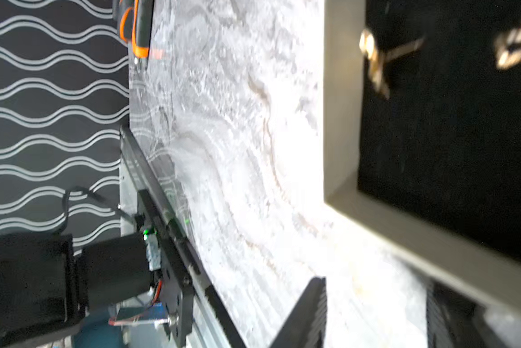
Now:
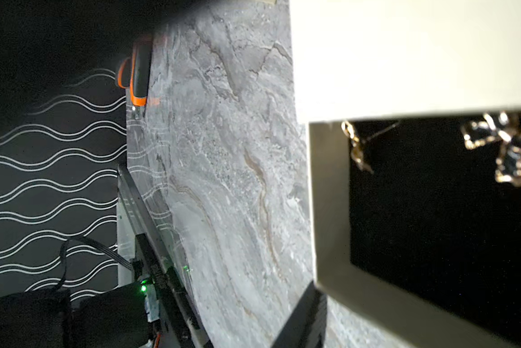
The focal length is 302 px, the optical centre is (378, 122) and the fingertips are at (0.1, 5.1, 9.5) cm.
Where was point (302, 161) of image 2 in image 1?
[308, 72]
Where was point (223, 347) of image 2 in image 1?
[224, 287]
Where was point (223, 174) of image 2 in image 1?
[225, 108]
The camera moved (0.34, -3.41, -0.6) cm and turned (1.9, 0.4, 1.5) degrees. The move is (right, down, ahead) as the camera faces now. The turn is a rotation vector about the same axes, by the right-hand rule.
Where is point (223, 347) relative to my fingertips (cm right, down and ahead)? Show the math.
Match in image 1: (224, 287)
Lens distortion: small, but non-square pixels can throw off triangulation
Estimated depth ≈ 23.5 cm
Right of the camera ≈ -12.1 cm
Down from the camera ≈ 16.4 cm
Offset = (right, down, depth) − fingertips = (-12.1, 16.4, 23.5) − (0.1, 5.1, 9.5) = (-12.2, 11.3, 14.0) cm
Is that point where the fingertips would close? no
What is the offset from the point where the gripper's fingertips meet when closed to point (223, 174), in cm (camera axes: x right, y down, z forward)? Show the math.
Match in image 1: (225, 108)
Lens distortion: small, but non-square pixels can throw off triangulation
Estimated depth ≈ 21.7 cm
Right of the camera ≈ -11.2 cm
Down from the camera ≈ 3.5 cm
Offset = (right, down, depth) − fingertips = (-11.2, 3.5, 21.7) − (0.1, 5.1, 9.5) = (-11.3, -1.6, 12.2) cm
Is that point where the fingertips would close? no
